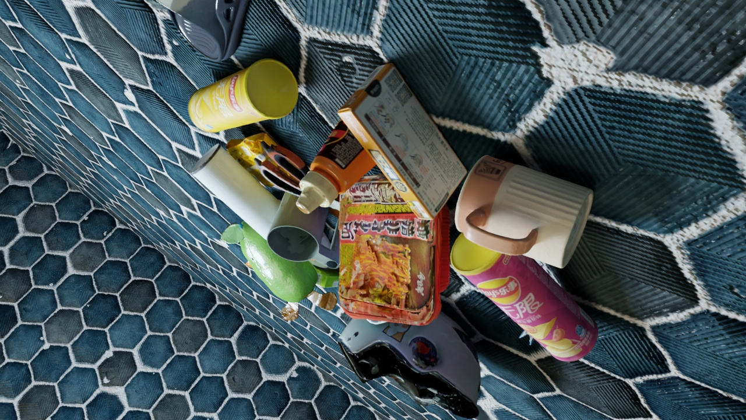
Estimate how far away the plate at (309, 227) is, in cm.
105.5
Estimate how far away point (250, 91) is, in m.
0.69
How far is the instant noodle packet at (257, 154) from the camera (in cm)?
86.6
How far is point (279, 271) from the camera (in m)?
1.00
